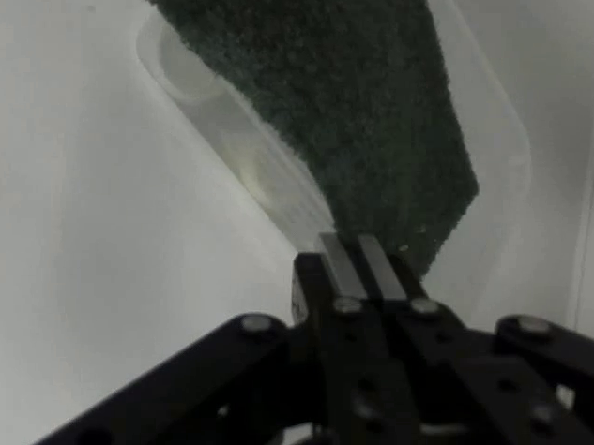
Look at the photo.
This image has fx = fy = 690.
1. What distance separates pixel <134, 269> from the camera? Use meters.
Pixel <134, 269> sits about 0.231 m away.
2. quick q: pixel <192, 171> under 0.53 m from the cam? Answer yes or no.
Yes.
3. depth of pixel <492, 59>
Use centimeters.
It's 42.5 cm away.
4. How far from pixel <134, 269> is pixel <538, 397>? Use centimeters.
The distance is about 15.7 cm.
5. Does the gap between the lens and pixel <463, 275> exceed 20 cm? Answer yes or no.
Yes.
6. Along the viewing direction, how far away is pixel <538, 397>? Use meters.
I'd estimate 0.102 m.
